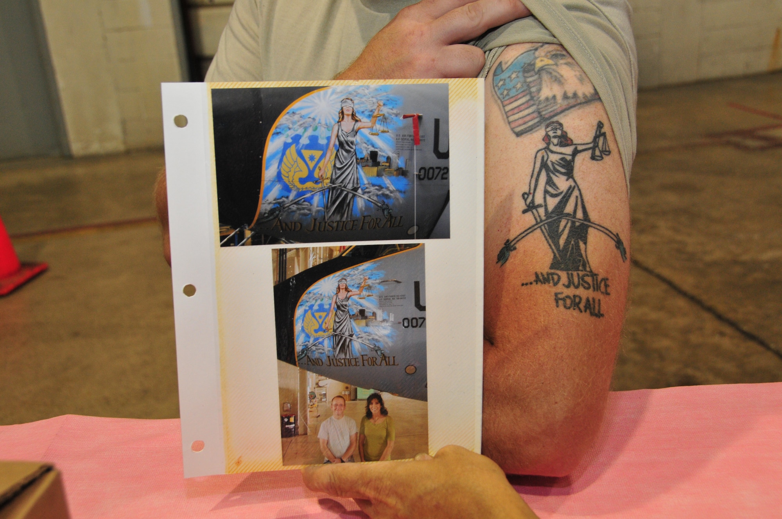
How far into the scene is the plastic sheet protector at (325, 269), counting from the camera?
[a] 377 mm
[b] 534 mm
b
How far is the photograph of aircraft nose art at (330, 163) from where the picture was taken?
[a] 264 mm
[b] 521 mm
b
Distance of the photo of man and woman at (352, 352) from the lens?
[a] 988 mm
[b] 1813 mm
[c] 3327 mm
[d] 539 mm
d
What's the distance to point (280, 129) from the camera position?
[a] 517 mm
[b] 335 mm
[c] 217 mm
a
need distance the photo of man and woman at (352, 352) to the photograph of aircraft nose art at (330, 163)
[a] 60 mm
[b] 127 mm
b
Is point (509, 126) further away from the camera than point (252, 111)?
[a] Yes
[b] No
a
